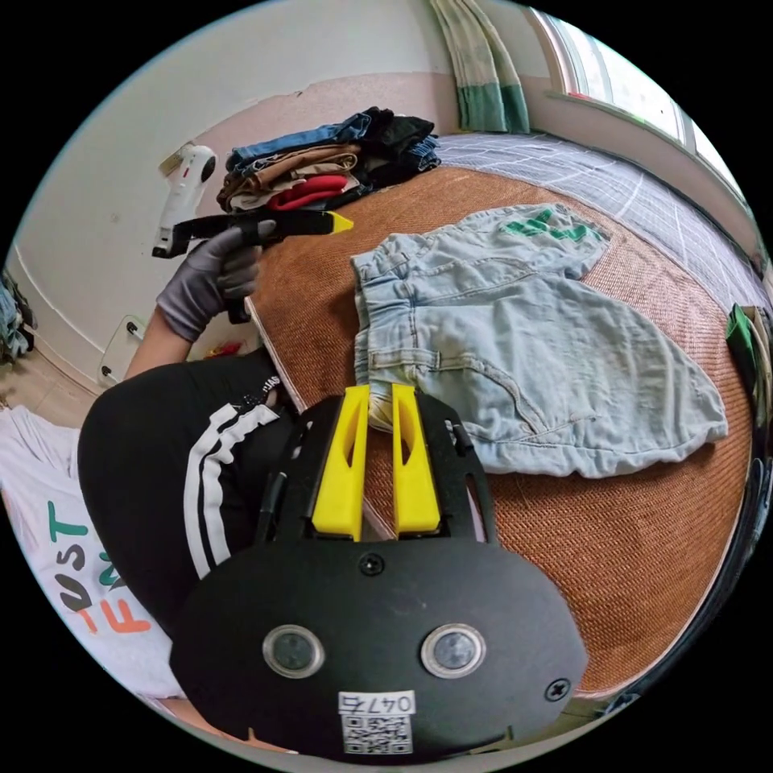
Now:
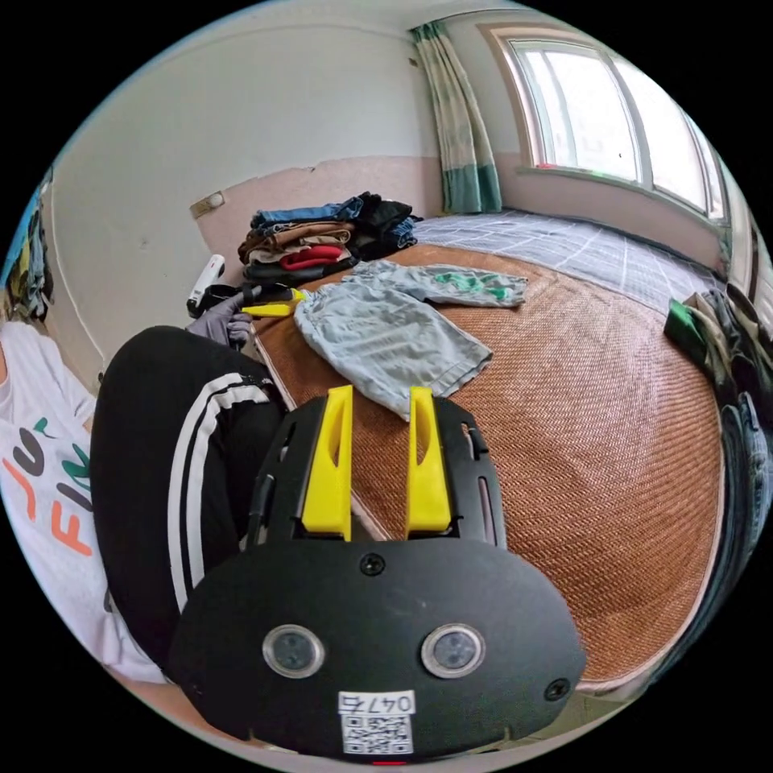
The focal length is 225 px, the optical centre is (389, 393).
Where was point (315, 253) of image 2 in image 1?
[312, 186]
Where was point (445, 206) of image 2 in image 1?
[462, 123]
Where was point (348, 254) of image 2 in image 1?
[355, 182]
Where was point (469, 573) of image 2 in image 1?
on the gripper
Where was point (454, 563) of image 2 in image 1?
on the gripper
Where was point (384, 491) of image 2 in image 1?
hidden
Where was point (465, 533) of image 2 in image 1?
on the gripper
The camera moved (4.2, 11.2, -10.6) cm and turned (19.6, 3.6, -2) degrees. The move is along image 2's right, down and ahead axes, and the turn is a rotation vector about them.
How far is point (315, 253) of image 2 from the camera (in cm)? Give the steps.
Same point in image 1: (312, 186)
Lens distortion: too large to triangulate
Depth by eye ≈ 71.6 cm
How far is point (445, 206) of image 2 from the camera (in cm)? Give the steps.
Same point in image 1: (462, 123)
Lens distortion: too large to triangulate
Depth by eye ≈ 184.0 cm
